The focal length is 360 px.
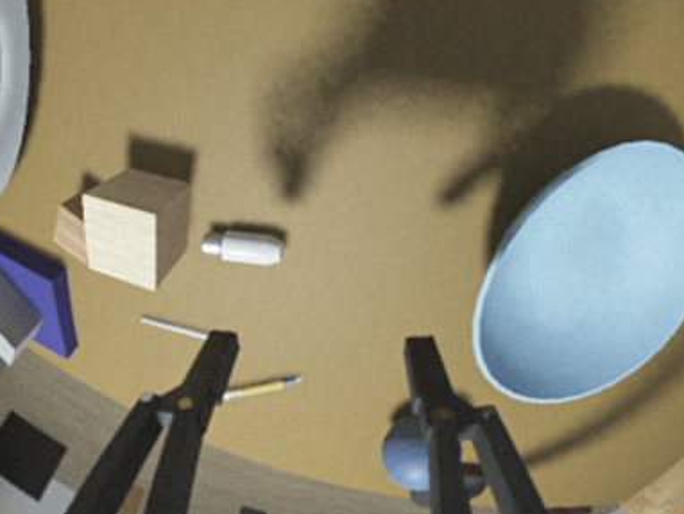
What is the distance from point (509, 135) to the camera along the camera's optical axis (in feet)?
0.571

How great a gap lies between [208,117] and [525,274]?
210 mm

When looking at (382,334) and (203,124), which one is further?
(382,334)

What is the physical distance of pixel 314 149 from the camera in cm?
18.4

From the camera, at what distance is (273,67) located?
163 mm

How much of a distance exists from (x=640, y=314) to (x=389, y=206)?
0.203 metres

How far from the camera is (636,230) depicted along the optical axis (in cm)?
18.9

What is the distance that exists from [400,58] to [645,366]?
36.4 cm

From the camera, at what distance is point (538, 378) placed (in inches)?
8.40

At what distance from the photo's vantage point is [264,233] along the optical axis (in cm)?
21.0

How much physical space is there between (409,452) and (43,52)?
1.228 ft

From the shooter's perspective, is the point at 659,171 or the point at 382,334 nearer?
the point at 659,171

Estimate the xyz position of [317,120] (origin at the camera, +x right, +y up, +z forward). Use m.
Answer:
(-0.012, 0.069, 0.176)

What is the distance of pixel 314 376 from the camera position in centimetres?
26.8

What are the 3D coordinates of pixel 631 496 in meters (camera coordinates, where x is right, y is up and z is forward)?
(0.618, -0.528, 0.487)

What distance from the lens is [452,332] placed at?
0.241 metres
